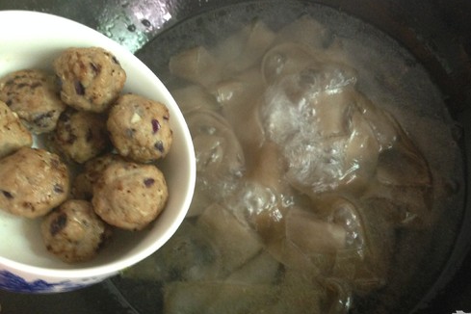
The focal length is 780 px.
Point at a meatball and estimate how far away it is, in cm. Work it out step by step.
Position in the image: (130, 195)
Endpoints: (92, 203), (166, 187)
Size in pixels = √((166 − 92)² + (203 − 187)²) = 76 px
Actual size ≈ 3.2 cm
Distance from the camera = focal length × actual size / size in pixels = 780 × 3.2 / 76 = 32.8 cm
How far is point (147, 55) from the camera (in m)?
0.451
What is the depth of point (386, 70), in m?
0.456
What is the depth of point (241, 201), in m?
0.417
